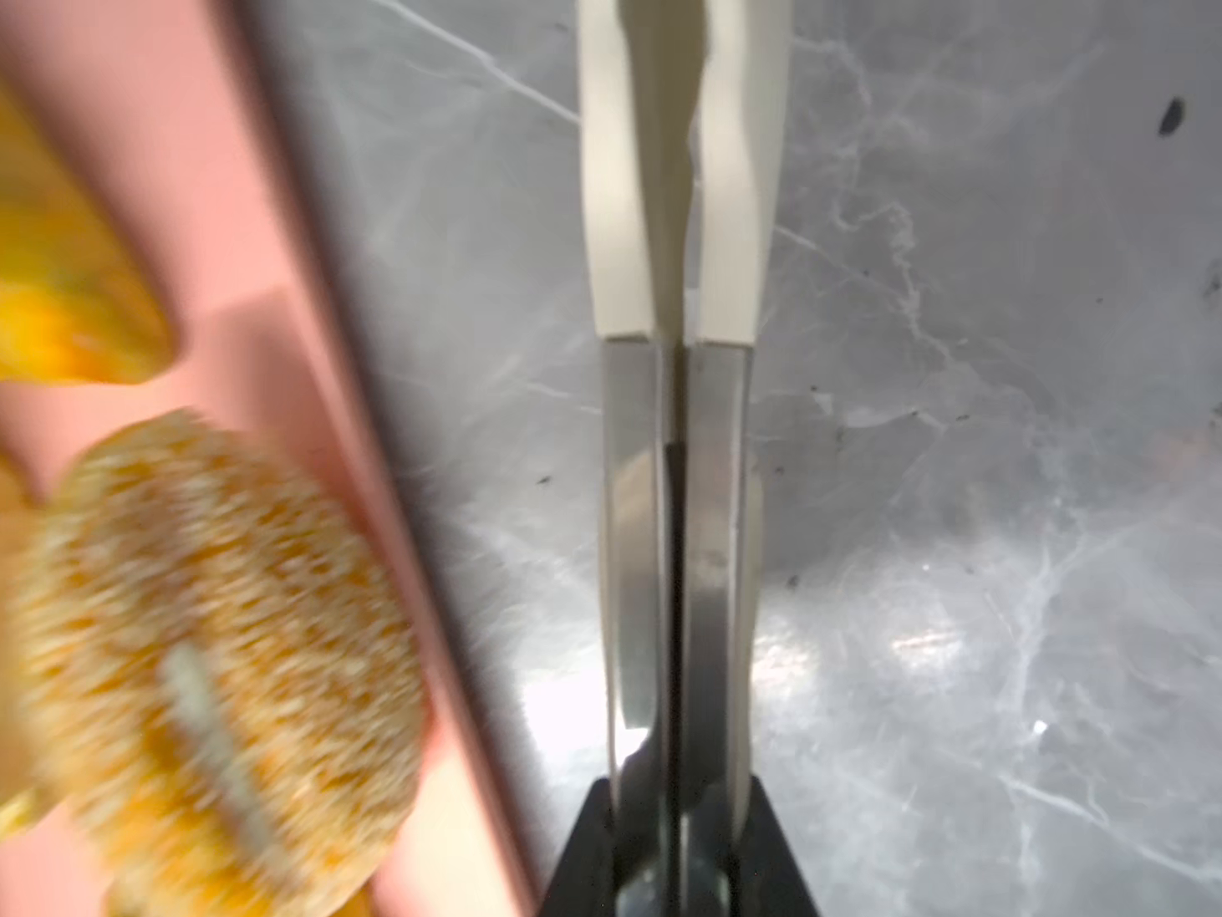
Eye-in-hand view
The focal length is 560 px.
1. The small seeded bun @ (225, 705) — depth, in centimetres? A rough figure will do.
around 10 centimetres
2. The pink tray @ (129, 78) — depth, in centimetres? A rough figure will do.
around 13 centimetres
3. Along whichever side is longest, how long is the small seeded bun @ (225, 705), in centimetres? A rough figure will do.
around 10 centimetres
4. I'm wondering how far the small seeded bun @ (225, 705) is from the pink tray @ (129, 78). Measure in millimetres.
around 134 millimetres
